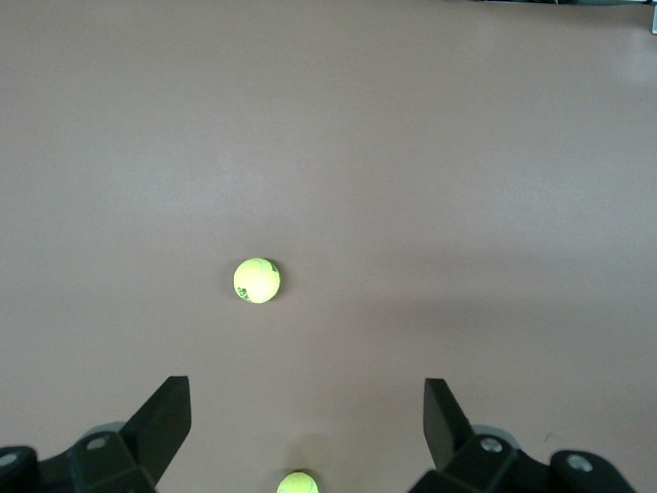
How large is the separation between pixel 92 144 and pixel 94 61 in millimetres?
125

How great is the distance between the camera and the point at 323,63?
23.79 inches

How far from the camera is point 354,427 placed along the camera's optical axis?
659 mm

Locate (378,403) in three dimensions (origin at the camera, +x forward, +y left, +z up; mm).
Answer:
(654, -77, -251)

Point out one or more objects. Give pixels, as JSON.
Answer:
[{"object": "tennis ball", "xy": [298, 483]}]

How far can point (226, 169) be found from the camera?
2.032 ft

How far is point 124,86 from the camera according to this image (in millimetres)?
607

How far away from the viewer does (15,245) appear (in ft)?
2.065

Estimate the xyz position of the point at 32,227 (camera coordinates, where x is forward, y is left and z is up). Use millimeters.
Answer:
(627, 476, 37)

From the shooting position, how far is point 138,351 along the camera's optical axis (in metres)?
0.647

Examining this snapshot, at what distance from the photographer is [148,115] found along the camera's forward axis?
0.611 metres

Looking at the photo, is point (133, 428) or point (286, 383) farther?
point (286, 383)

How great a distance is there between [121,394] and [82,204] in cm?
31.6

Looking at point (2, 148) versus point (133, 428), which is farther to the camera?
point (2, 148)

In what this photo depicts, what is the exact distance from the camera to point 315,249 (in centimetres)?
63.1

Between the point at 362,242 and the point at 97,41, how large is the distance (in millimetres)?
510

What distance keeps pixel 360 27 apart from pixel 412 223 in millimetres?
308

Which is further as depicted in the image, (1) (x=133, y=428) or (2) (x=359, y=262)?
(2) (x=359, y=262)
